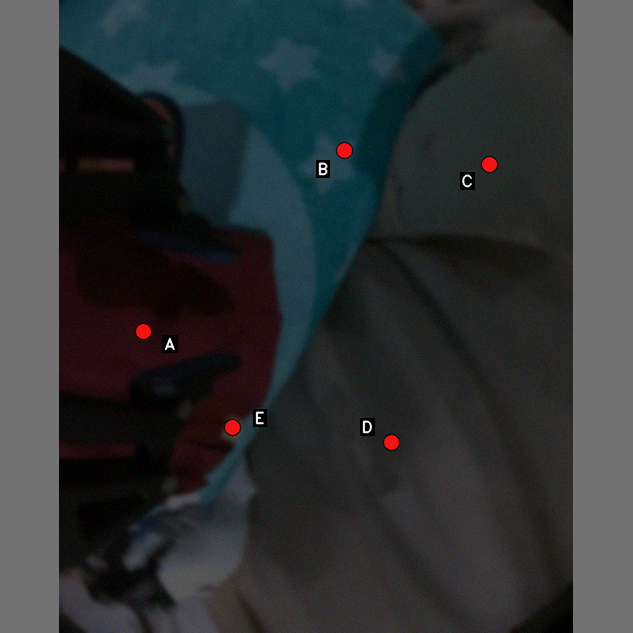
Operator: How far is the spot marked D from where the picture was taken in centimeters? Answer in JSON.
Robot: {"estimate_cm": 21.9}
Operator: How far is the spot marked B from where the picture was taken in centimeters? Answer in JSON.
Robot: {"estimate_cm": 21.0}
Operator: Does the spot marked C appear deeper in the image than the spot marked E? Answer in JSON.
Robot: {"estimate": false}
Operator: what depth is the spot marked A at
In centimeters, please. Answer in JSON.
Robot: {"estimate_cm": 17.9}
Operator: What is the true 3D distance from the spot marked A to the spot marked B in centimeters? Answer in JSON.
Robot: {"estimate_cm": 24.7}
